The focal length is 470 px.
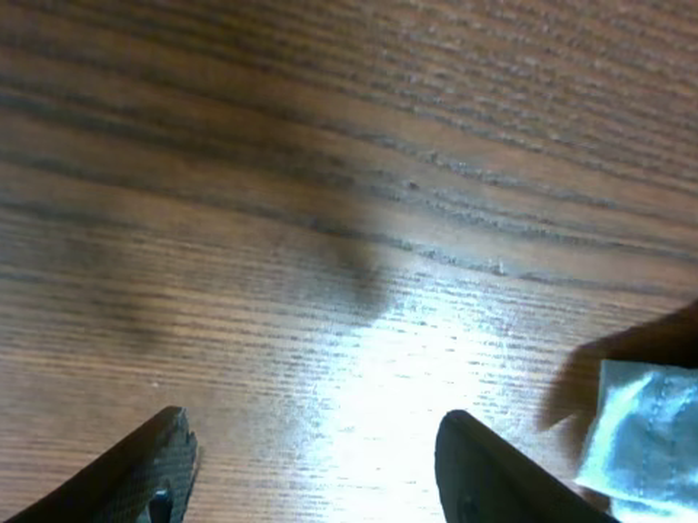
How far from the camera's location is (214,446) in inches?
4.71

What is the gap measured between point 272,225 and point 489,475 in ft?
0.202

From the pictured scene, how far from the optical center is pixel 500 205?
110mm

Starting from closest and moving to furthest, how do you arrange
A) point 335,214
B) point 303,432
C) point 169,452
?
point 169,452 → point 335,214 → point 303,432

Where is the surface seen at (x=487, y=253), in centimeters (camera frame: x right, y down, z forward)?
(3.2, -0.2, 11.4)

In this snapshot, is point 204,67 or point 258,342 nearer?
point 204,67

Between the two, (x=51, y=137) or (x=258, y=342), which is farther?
(x=258, y=342)

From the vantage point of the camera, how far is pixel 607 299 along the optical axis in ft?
0.414

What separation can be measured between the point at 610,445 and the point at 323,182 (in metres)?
0.102

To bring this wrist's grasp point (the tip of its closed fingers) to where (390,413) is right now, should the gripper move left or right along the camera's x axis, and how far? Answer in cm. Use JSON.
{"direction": "right", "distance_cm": 1.8}

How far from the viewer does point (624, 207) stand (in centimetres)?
11.7

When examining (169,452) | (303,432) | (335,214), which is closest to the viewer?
(169,452)

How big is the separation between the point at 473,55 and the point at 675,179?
0.060 metres

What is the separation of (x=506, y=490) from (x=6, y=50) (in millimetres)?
108

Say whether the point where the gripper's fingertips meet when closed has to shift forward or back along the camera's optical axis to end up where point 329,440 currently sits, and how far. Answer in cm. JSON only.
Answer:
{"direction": "forward", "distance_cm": 3.2}

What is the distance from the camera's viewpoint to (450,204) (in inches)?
4.22

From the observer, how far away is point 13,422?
0.106 metres

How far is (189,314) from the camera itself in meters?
0.105

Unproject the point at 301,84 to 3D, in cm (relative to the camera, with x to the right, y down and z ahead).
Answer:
(-0.9, -3.4, 9.1)

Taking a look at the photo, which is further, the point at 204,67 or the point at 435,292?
the point at 435,292

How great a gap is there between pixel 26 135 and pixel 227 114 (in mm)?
38

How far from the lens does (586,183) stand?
0.112 meters

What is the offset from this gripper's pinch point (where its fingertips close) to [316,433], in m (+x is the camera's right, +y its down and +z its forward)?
(-0.001, 0.011, 0.030)

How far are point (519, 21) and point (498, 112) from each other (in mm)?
18

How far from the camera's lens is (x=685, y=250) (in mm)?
125

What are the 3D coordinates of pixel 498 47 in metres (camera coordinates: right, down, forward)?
(0.030, -0.043, 0.096)

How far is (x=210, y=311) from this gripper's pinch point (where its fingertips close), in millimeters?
35
